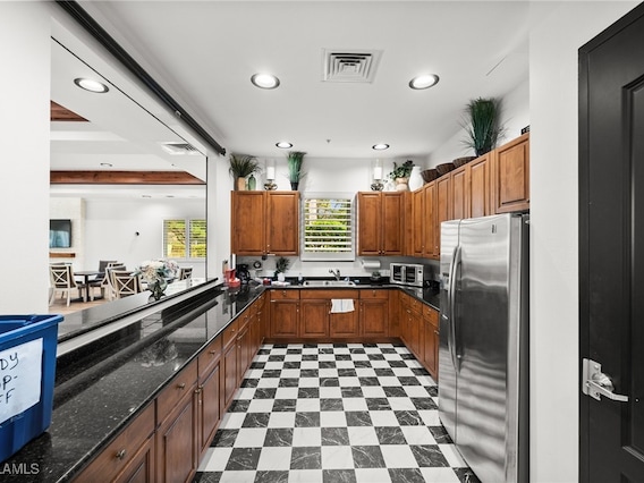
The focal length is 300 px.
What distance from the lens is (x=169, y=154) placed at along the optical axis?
129 inches

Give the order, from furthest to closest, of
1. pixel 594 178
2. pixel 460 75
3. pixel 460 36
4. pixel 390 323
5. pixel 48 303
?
pixel 390 323, pixel 460 75, pixel 460 36, pixel 48 303, pixel 594 178

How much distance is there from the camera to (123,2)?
172 cm

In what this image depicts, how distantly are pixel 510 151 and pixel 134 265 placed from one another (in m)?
3.17

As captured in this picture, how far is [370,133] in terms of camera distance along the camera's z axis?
3.85 meters

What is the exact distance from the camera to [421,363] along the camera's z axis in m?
3.64

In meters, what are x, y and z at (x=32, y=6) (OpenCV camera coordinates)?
(-1.29, -1.05, 1.36)

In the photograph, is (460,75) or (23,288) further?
(460,75)

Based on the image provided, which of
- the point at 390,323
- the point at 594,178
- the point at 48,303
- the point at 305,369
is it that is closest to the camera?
the point at 594,178

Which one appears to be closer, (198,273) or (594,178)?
(594,178)

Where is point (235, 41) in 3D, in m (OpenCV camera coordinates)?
(-0.58, -1.35, 2.05)

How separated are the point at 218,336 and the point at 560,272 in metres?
2.10

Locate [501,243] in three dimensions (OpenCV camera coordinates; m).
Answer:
(1.00, 0.01, 1.68)

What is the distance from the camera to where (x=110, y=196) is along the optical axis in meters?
3.88

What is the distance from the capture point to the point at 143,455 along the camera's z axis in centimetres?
124

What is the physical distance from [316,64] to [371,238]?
2.94m

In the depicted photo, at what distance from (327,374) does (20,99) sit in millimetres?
3319

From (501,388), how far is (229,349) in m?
1.99

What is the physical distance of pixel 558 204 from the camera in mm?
1402

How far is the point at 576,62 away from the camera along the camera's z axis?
132 centimetres

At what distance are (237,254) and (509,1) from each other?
4218 mm

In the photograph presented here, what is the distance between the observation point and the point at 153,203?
462 cm

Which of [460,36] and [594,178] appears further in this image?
[460,36]
